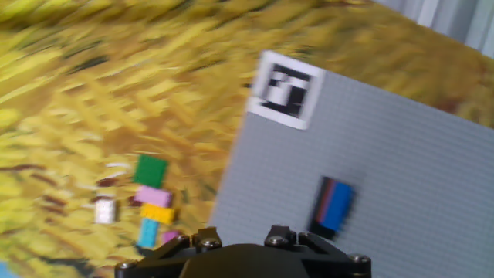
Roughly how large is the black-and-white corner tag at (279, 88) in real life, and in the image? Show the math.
True span: about 7.2 cm
Edge pixels: (255, 80), (317, 101)
Span in pixels = sqrt((317 - 255)^2 + (101 - 80)^2) = 65 px
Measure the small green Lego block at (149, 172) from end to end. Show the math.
True span: about 3.0 cm
Edge pixels: (146, 184), (154, 157)
Span in pixels = sqrt((154 - 146)^2 + (184 - 157)^2) = 28 px
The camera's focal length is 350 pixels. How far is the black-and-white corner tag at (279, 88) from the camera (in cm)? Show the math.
Distance = focal length * true span / span in pixels = 350 * 7.2 / 65 = 38.8 cm
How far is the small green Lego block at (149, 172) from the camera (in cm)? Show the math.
Distance = focal length * true span / span in pixels = 350 * 3.0 / 28 = 37.5 cm
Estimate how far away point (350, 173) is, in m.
0.387
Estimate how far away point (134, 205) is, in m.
0.382
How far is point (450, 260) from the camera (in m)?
0.390
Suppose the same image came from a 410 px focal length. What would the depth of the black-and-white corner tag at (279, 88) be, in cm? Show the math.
Distance = focal length * true span / span in pixels = 410 * 7.2 / 65 = 45.4 cm
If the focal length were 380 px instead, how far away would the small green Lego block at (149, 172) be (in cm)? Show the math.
Distance = focal length * true span / span in pixels = 380 * 3.0 / 28 = 40.7 cm
